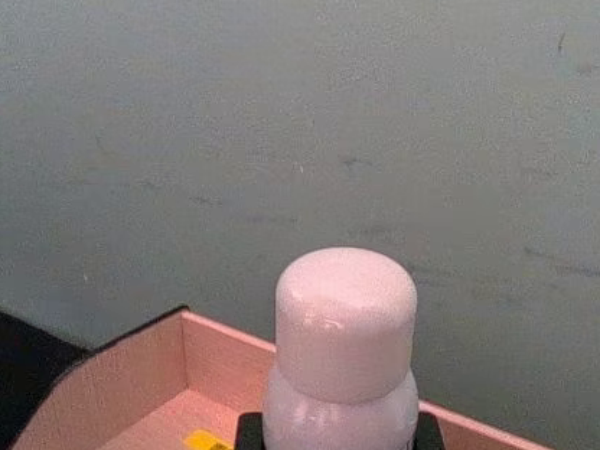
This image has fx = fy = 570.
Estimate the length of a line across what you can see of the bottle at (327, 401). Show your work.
Actual span ≈ 3.8 cm
Edge pixels: (263, 403), (417, 400)
Apparent span = √((417 − 263)² + (403 − 400)²) = 154 px
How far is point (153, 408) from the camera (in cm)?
33.5
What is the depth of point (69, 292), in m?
0.544
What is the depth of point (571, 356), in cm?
30.3
